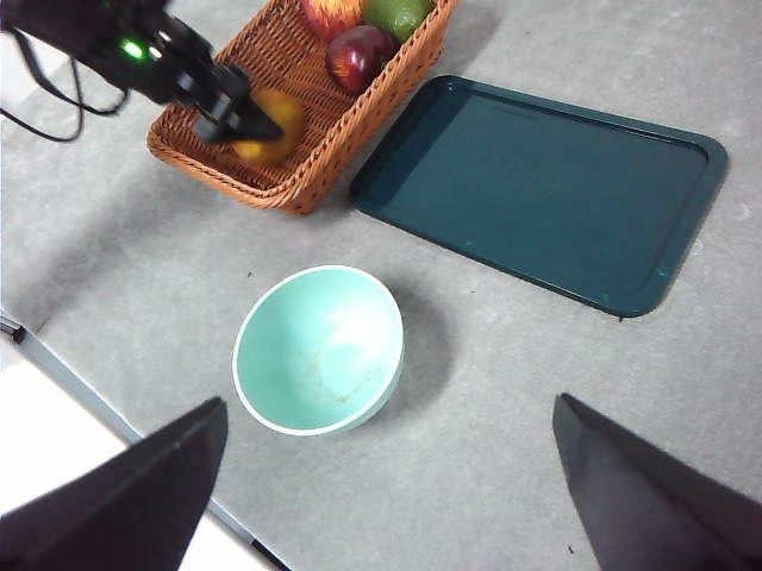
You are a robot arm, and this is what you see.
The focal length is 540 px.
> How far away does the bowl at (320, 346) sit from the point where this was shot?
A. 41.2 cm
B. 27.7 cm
A. 41.2 cm
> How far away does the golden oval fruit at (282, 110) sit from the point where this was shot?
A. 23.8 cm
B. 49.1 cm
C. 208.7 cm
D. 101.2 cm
B. 49.1 cm
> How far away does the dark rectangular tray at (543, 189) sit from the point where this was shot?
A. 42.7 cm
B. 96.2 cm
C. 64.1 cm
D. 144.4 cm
A. 42.7 cm
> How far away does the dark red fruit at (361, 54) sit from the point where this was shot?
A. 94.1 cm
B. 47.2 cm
B. 47.2 cm
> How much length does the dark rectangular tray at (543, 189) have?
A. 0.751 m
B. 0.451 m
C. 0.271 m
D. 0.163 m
C. 0.271 m
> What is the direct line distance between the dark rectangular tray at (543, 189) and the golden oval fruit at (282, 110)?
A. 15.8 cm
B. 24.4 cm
B. 24.4 cm
